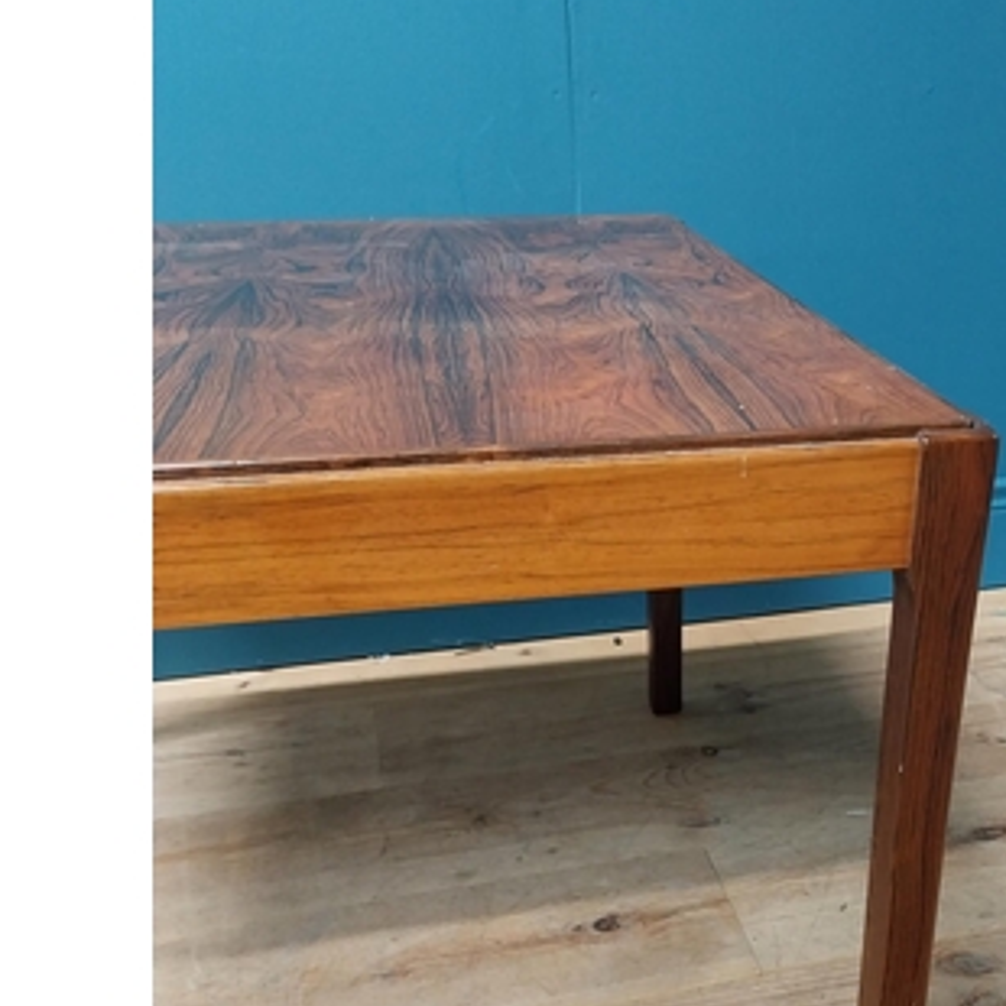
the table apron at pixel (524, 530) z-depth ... 112.9 centimetres
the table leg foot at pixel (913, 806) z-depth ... 124.8 centimetres
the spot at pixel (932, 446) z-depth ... 116.5 centimetres
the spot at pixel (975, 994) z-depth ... 155.7 centimetres
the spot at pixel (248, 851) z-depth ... 172.7 centimetres
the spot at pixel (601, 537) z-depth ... 114.2 centimetres
